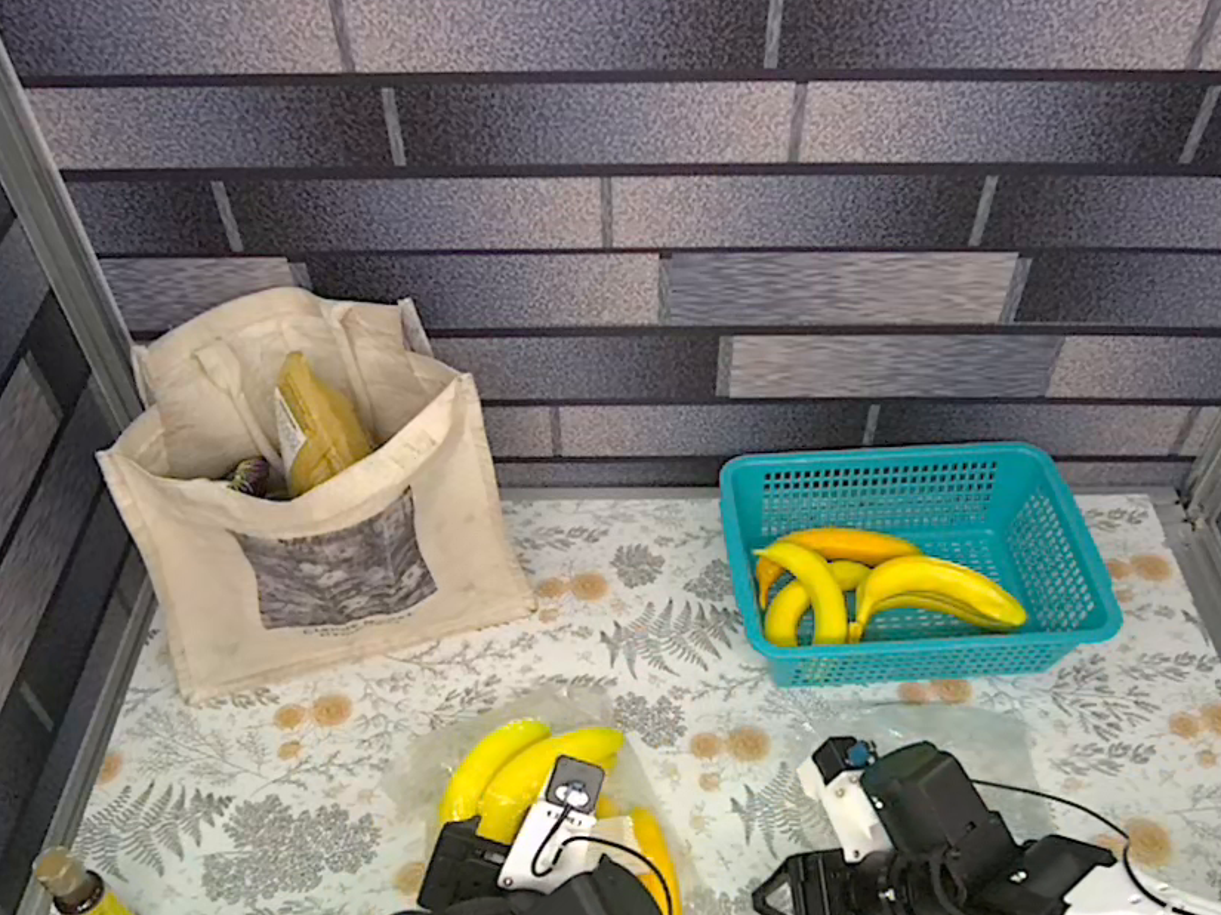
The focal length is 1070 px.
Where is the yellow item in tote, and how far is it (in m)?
(335, 433), 0.957 m
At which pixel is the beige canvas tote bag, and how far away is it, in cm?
(416, 544), 98.6 cm
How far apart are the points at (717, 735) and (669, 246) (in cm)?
47.3
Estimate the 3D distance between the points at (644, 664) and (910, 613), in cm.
28.2
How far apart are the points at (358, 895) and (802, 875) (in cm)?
39.5
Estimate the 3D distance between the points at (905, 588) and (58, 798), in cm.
85.5
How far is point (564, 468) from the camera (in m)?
1.25
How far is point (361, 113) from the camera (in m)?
0.93
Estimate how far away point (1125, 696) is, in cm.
106.9
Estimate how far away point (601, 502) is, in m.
1.23
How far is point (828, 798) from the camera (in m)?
0.81
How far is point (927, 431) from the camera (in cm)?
121.9
